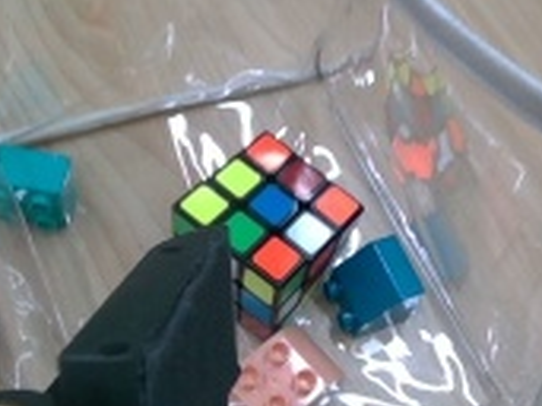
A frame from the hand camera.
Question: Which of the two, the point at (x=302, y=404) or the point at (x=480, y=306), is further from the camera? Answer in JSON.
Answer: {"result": "point at (x=480, y=306)"}

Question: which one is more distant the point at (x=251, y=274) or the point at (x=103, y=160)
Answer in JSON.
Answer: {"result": "point at (x=103, y=160)"}

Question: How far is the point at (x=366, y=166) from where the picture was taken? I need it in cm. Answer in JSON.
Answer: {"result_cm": 37.2}

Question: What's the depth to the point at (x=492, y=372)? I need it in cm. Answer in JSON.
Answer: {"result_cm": 31.5}

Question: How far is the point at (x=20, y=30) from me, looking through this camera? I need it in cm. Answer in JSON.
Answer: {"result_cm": 39.5}

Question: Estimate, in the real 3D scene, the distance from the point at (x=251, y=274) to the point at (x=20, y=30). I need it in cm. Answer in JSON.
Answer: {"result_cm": 21.3}

